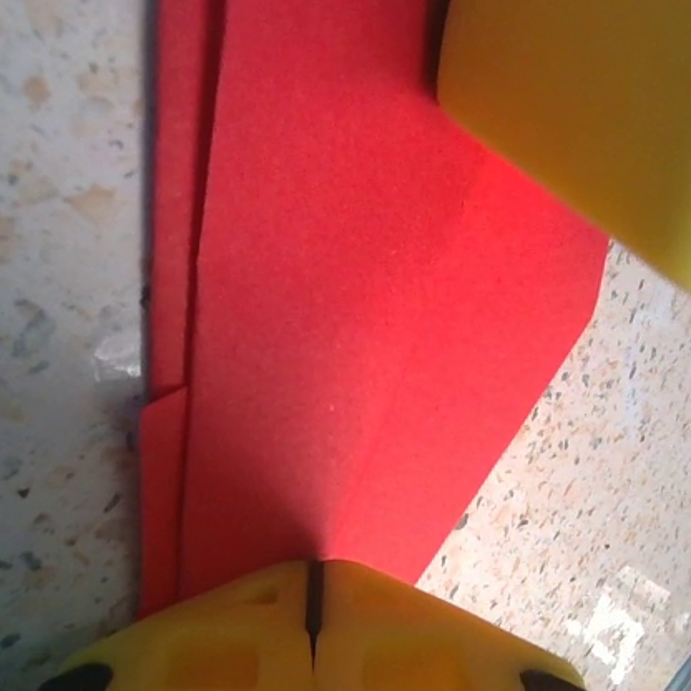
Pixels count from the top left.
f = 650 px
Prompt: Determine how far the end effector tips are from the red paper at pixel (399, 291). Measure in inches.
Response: 1.8 inches

